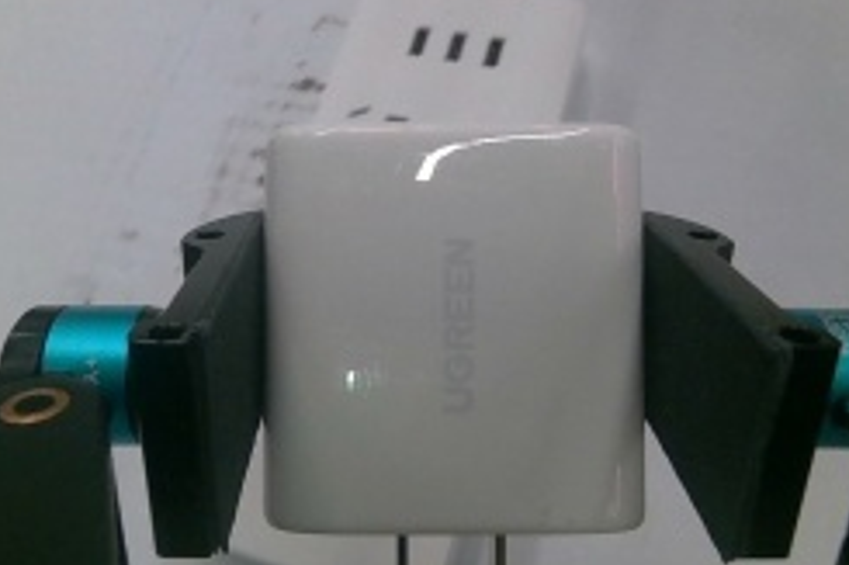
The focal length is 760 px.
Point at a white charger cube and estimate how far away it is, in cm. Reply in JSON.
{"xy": [455, 230], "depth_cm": 8.3}
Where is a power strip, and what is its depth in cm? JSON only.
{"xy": [459, 50], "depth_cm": 27.3}
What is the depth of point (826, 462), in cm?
22.4
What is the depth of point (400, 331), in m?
0.083
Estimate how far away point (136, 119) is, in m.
0.321
